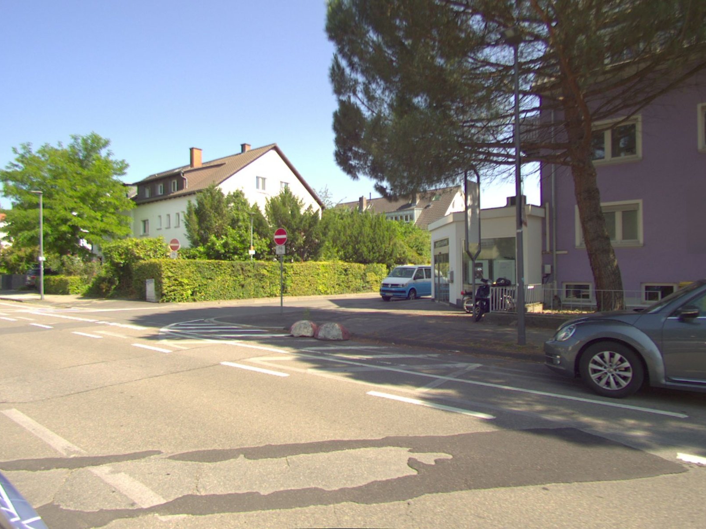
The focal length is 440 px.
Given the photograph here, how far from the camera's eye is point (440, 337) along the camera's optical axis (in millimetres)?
9668

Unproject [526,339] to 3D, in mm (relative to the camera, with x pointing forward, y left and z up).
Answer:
(9141, -3559, -1499)

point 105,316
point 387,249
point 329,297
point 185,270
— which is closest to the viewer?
point 105,316

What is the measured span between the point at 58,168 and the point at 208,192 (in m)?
11.7

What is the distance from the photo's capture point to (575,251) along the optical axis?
1540 cm

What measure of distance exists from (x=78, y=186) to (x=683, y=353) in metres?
33.9

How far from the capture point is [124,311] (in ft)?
63.0

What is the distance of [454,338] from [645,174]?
9.54 meters

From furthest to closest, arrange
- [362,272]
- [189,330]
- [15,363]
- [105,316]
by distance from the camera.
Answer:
[362,272], [105,316], [189,330], [15,363]

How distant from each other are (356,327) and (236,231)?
15.3m

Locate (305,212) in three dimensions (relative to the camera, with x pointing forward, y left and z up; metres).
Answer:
(28.59, 3.14, 3.28)

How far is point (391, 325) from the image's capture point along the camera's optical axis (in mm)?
11659

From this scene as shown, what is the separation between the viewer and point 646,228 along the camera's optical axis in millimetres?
14191

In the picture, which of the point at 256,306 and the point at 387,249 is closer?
the point at 256,306

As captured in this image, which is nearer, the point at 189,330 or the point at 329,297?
the point at 189,330

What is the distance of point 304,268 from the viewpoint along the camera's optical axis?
87.1ft

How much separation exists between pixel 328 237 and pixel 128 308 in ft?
40.2

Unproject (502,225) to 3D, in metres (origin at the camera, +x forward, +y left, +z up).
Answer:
(15.71, -5.29, 1.33)

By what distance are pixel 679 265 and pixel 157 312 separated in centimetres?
1941

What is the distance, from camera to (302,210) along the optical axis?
28885 millimetres

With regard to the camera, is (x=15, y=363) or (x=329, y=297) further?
(x=329, y=297)

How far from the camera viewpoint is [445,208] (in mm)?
55993

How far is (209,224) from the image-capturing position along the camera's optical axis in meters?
23.2
